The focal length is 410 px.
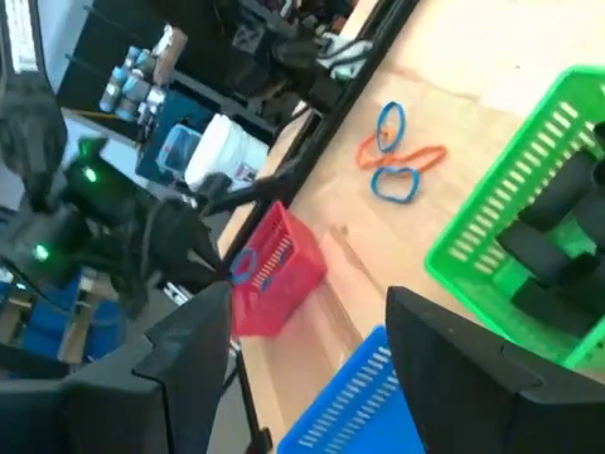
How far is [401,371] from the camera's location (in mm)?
96

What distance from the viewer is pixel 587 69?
24.4 cm

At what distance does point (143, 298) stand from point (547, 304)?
1.092ft

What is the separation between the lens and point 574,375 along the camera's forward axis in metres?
0.065

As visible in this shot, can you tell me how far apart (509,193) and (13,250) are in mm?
394

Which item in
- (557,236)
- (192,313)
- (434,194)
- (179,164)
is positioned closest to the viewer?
(192,313)

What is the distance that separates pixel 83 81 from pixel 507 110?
13.624ft

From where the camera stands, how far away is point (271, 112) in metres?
2.813

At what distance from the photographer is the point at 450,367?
76 millimetres

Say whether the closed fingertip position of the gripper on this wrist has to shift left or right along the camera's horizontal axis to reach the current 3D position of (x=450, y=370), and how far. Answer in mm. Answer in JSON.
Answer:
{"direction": "right", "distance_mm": 24}

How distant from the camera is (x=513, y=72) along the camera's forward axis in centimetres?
36.4

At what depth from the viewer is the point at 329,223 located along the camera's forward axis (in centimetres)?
51.4

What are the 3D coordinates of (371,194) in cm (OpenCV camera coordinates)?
(7.6, -3.6, 46.6)

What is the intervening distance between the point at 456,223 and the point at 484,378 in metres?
0.228

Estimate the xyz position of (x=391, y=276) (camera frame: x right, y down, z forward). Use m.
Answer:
(0.083, 0.047, 0.392)

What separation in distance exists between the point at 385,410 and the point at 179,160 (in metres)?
2.343

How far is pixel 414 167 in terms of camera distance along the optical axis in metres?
0.423

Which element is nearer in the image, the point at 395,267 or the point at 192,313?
the point at 192,313

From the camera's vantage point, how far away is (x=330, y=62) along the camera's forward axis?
0.571 m

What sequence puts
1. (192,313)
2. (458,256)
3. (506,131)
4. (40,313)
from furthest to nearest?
1. (40,313)
2. (506,131)
3. (458,256)
4. (192,313)

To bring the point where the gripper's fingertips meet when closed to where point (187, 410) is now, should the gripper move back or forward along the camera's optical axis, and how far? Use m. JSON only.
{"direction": "back", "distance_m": 0.043}

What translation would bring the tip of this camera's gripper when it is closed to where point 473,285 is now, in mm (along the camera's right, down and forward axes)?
(111, 20, 171)

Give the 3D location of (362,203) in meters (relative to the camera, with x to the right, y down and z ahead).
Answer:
(0.067, -0.027, 0.472)

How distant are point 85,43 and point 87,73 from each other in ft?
0.847

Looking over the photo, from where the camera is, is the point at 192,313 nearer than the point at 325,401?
Yes

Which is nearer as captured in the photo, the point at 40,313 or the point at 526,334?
the point at 526,334

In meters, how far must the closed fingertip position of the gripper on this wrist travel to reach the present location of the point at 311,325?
0.366
